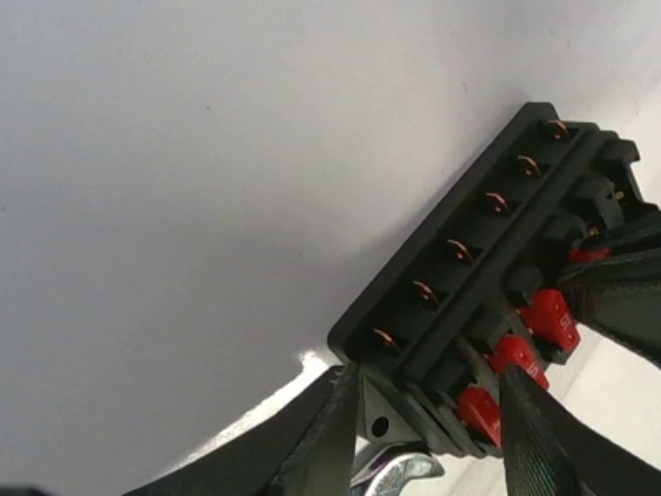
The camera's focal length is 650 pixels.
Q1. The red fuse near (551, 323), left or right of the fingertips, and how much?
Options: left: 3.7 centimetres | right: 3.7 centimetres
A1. right: 3.7 centimetres

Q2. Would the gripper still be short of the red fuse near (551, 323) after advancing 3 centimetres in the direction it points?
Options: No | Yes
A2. No

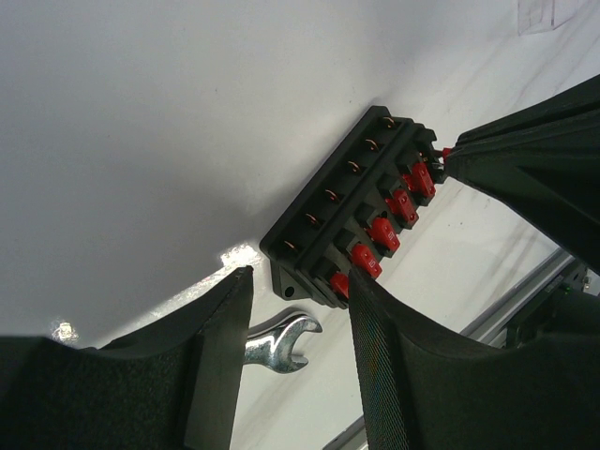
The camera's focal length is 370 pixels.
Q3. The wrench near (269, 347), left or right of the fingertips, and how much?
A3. left: 0.9 centimetres

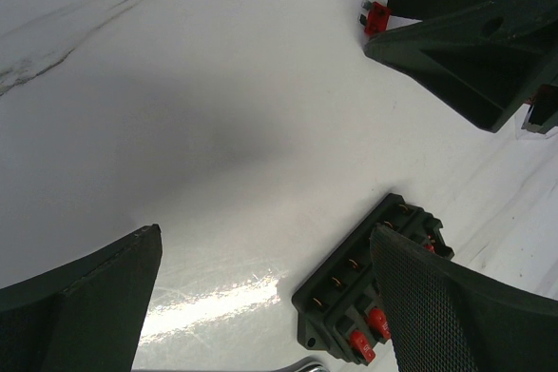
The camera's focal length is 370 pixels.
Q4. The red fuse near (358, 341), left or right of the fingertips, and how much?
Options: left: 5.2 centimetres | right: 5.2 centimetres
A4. right: 5.2 centimetres

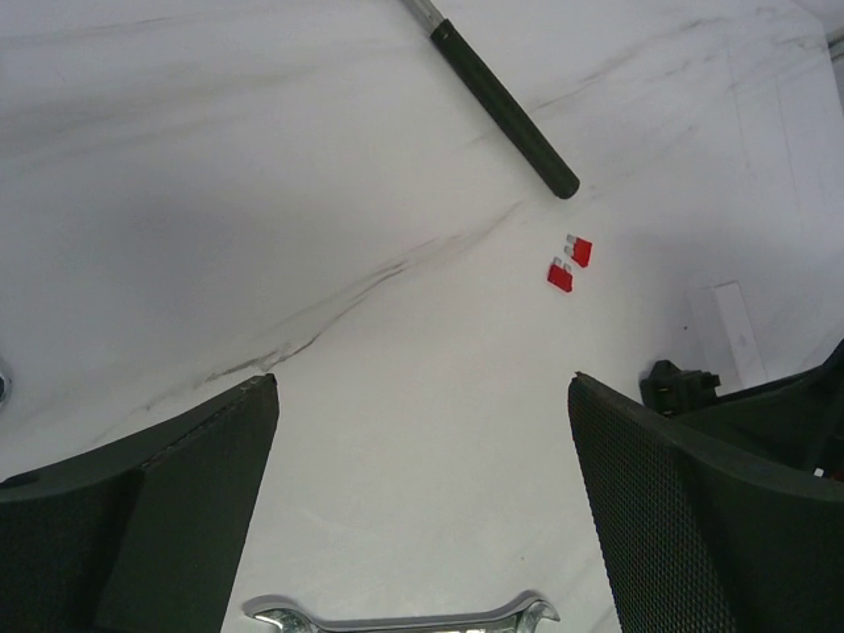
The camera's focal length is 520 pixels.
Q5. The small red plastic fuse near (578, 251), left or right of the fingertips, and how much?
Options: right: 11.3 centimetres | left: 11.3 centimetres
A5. right: 11.3 centimetres

